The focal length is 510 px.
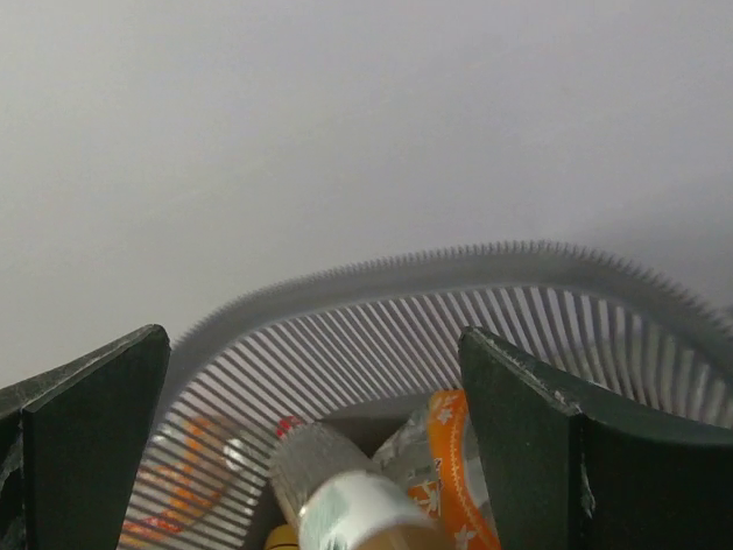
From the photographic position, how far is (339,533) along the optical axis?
182mm

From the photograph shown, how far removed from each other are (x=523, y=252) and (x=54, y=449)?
0.155m

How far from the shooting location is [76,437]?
94mm

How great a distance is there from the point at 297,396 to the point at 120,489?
0.490 feet

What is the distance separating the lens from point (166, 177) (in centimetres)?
33.4

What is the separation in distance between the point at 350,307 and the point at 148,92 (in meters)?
0.182

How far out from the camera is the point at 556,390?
0.096 meters

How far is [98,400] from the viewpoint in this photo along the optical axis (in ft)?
0.339

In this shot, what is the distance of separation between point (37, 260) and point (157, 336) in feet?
1.068

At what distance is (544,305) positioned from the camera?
0.192m

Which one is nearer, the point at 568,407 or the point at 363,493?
the point at 568,407

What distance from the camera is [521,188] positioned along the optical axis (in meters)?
0.345

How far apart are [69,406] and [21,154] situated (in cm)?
30.5

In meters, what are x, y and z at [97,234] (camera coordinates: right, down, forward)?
(-0.206, -0.031, 0.372)

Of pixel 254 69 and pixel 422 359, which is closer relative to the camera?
pixel 422 359

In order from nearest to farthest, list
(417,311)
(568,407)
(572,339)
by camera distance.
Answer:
(568,407) < (572,339) < (417,311)

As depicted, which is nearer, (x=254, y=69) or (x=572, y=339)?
(x=572, y=339)

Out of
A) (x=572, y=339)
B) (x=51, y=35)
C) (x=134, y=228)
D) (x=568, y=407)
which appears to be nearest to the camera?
(x=568, y=407)

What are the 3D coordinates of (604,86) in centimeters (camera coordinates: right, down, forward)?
(13.3, -10.6, 29.2)

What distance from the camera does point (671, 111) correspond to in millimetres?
304

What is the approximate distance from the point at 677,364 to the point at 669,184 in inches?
8.91

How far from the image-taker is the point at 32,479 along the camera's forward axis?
8.0 centimetres

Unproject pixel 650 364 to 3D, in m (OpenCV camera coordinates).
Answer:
(0.093, 0.029, 0.171)
